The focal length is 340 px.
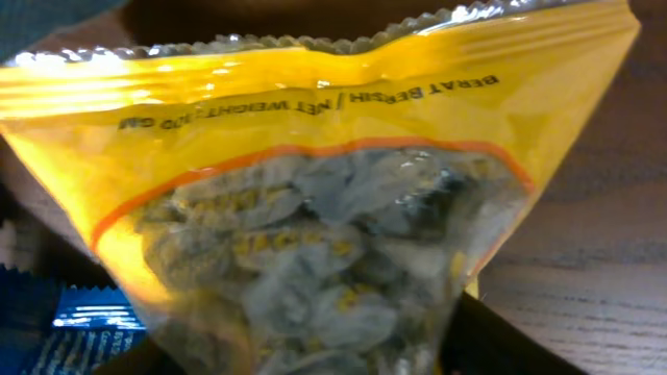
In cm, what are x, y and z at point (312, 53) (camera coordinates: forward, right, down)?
(7.3, -0.4, -2.9)

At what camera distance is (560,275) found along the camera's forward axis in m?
0.10

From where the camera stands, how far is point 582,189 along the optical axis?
0.09m

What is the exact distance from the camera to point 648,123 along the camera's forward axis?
8.3cm

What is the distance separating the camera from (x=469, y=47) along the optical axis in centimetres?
7.3

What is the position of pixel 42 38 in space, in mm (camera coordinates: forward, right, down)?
(79, -68, -35)

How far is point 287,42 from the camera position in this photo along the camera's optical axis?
0.08 metres

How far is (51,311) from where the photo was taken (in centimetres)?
8.9

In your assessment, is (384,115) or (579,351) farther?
(579,351)

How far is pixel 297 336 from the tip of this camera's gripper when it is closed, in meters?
0.04

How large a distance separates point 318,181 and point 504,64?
4.9 cm

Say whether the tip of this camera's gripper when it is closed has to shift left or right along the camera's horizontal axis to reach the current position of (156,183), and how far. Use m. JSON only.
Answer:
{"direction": "left", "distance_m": 0.036}

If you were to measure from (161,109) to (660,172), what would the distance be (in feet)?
0.40

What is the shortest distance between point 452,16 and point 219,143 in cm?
5.8

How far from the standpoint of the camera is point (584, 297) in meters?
0.10

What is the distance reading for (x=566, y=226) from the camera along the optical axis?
3.57 inches

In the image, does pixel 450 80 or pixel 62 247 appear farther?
pixel 62 247

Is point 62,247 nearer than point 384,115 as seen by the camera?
No

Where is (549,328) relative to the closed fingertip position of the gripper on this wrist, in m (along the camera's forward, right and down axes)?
(0.005, 0.066, 0.008)

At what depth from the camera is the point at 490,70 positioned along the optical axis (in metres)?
0.07

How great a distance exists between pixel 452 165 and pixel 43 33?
0.326ft

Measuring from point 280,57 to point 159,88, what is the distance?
1.07 inches

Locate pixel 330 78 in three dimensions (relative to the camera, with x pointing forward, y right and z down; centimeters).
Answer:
(7.5, 0.0, -2.4)

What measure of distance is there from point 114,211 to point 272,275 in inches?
1.49
